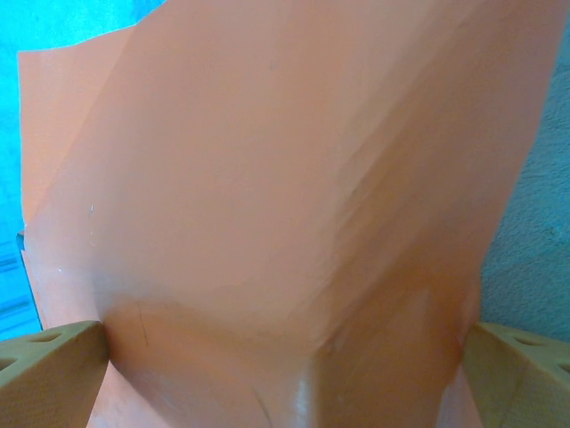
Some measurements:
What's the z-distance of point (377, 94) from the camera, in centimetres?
Roughly 6.9 centimetres from the viewpoint.

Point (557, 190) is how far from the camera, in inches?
Its depth is about 3.1 inches.

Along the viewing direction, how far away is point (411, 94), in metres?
0.068 metres.

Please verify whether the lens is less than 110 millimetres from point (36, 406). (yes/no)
Yes

